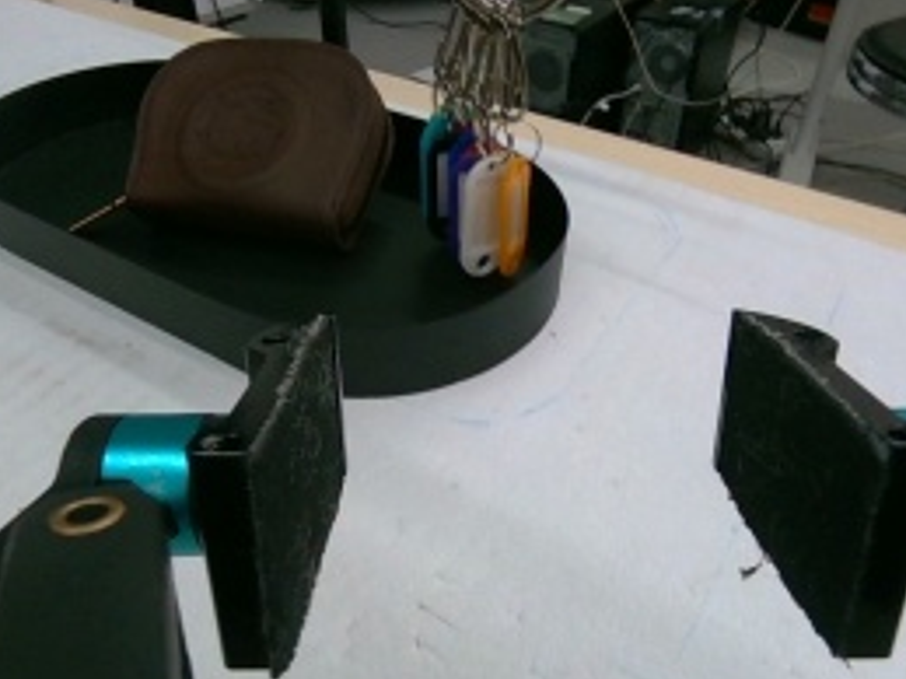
### Set the gripper width for the brown pouch: how wide is it? Tell me briefly.
Probably around 11.0 cm.

### The tray is how far from the camera? Tell me briefly.
About 24.6 cm.

